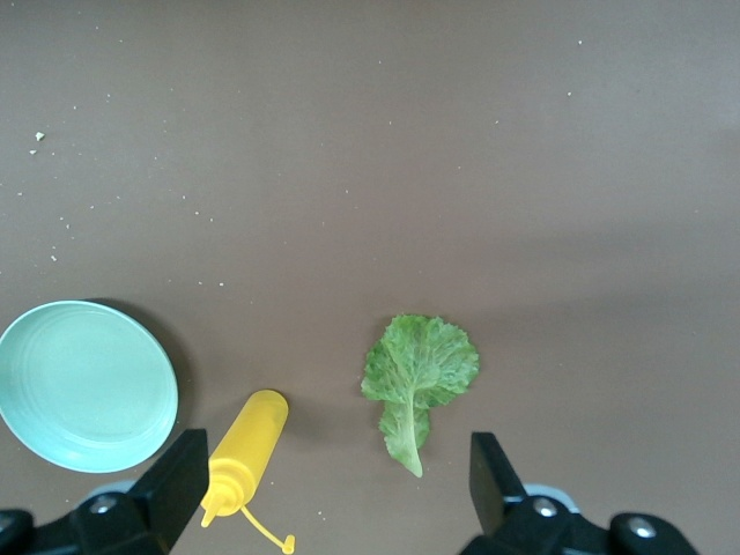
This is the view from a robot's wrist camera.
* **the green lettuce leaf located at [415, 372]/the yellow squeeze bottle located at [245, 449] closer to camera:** The yellow squeeze bottle
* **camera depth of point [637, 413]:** 49 cm
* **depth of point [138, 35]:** 42 cm
